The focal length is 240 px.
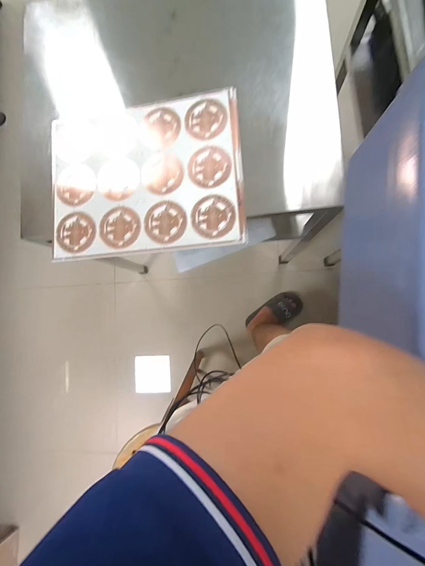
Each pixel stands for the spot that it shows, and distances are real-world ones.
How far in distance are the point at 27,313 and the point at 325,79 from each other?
6.623ft

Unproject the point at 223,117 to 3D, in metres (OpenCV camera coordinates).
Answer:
(0.023, -0.342, 0.498)

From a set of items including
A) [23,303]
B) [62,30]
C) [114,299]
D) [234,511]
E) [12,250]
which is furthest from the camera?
[23,303]

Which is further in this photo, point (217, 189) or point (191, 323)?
point (191, 323)

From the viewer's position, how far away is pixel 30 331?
1745 mm

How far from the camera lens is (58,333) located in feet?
6.127

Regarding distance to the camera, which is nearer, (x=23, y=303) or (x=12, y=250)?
(x=12, y=250)

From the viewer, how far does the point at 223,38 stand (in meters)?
0.514

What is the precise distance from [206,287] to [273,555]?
101.2 centimetres

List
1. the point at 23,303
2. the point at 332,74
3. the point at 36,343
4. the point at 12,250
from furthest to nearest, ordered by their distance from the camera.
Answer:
the point at 36,343, the point at 23,303, the point at 12,250, the point at 332,74

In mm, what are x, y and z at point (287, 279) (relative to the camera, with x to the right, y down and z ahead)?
(327, -14, 1053)

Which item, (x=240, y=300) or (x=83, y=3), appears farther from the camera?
(x=240, y=300)

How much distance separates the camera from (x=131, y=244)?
1.658 ft

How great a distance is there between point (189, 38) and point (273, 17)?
0.184m

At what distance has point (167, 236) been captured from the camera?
0.494 m

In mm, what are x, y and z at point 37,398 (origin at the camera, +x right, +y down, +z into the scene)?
(-1268, 836, 1751)

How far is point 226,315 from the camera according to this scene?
1.092m

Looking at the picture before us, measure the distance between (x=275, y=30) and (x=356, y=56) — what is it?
0.365 meters

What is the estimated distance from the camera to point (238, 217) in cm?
47.9

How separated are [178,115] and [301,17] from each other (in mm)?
308

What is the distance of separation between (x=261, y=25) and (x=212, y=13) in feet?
0.375

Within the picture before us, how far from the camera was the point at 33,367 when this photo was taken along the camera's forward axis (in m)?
1.742

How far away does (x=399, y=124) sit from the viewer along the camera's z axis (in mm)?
230
